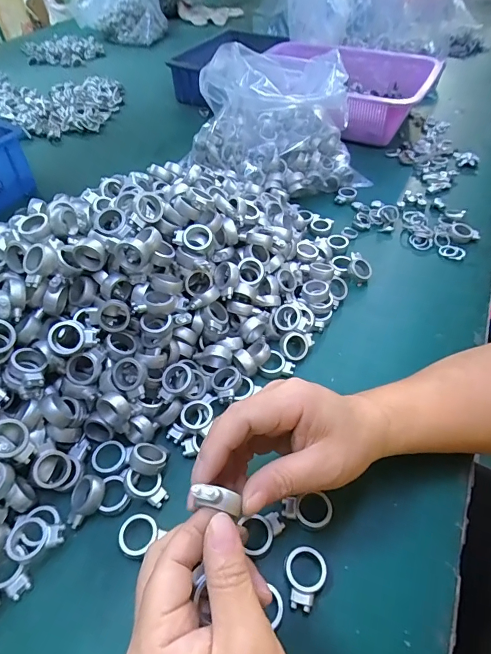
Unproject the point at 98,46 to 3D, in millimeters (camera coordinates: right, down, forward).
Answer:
(-363, -693, 973)

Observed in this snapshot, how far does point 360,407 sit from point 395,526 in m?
0.096

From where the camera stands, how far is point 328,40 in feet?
2.451

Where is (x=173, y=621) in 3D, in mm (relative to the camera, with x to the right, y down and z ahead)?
(-30, 124, 166)

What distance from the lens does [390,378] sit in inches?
13.95

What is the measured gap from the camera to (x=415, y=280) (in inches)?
17.09

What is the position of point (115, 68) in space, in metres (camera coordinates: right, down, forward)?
(-0.305, -0.606, 0.924)

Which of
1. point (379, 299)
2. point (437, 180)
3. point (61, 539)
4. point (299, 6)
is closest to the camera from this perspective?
point (61, 539)

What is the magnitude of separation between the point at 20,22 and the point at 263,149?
241.4 centimetres

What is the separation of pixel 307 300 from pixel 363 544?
0.215 meters

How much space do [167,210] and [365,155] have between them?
0.401 meters

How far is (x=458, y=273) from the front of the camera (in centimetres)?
43.7

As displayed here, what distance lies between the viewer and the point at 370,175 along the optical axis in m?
0.568

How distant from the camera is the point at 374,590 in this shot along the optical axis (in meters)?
0.250

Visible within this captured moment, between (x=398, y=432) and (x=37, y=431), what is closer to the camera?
(x=398, y=432)

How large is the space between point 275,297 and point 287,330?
0.038 m

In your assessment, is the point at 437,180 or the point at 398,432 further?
the point at 437,180

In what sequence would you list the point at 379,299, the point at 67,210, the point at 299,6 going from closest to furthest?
the point at 67,210
the point at 379,299
the point at 299,6

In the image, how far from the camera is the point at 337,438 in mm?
228

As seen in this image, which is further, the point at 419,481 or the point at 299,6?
the point at 299,6

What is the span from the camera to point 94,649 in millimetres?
233

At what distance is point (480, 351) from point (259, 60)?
1.511 feet

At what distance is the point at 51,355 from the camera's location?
0.301 meters
